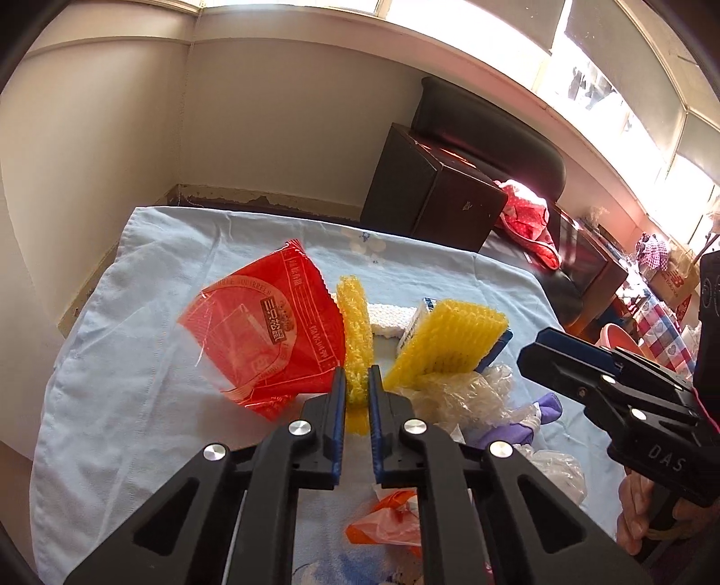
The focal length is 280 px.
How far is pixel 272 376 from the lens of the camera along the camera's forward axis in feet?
0.46

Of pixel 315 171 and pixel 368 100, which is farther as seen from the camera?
pixel 315 171

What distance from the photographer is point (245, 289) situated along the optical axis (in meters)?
0.15

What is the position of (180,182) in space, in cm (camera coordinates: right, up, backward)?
(-88.0, 61.4, -107.6)

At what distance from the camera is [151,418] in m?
0.12

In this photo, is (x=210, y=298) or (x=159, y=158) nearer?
(x=210, y=298)

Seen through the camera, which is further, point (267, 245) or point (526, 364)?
point (267, 245)

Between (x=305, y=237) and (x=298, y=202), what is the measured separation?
1.11 meters

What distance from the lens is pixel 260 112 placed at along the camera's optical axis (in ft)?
2.96

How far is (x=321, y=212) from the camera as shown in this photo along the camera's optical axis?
130.0cm

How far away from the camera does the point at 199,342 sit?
0.14m

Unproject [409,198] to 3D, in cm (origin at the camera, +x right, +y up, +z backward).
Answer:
(12.8, 26.3, -63.9)

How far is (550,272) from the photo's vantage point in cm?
78.6

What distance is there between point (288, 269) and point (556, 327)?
335 millimetres

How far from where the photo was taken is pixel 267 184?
118.5cm

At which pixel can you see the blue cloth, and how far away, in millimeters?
(135, 360), 137 millimeters

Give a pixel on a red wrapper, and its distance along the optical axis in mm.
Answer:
[270, 333], 144 mm

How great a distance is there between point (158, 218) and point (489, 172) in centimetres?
112.4

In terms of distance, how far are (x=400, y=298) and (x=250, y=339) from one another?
0.15 meters

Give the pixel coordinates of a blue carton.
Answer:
[416,322]

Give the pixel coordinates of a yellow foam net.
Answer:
(355,324)
